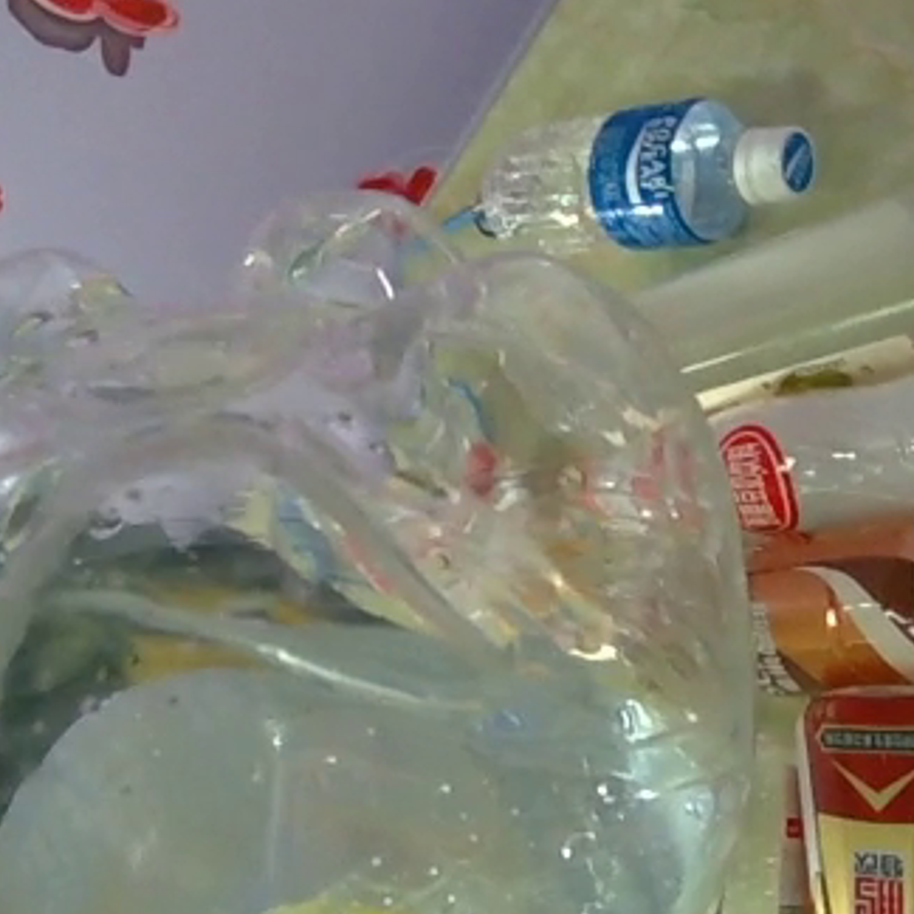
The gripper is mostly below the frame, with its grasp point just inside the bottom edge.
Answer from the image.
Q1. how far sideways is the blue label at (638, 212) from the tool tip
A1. Best guess: 0.073 metres to the right.

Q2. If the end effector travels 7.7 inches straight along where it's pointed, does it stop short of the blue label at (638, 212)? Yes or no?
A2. yes

